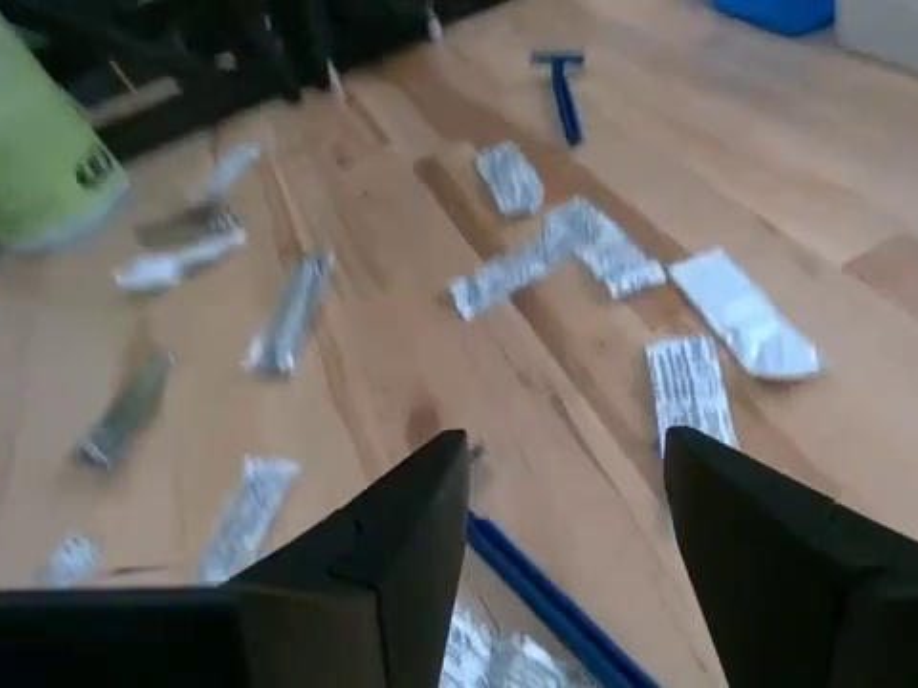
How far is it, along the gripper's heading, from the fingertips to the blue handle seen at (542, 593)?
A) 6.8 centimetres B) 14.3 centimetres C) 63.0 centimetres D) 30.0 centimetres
A
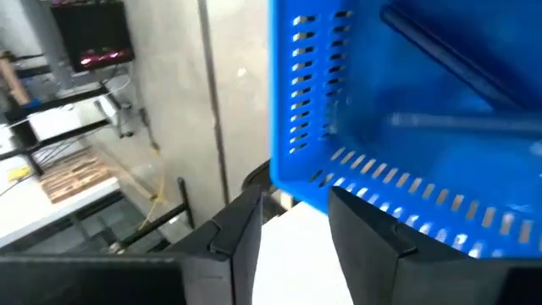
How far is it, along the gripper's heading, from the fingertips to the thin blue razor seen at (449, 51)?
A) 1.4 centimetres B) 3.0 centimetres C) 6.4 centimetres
B
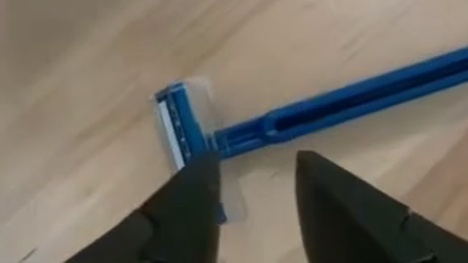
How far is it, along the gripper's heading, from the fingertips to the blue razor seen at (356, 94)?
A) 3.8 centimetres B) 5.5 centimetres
A
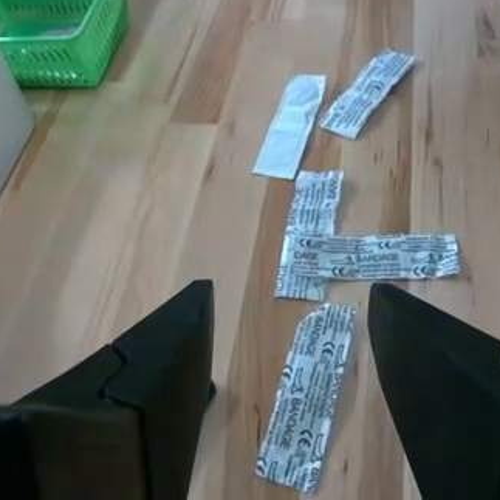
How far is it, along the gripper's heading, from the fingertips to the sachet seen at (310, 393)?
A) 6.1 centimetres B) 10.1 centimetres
B
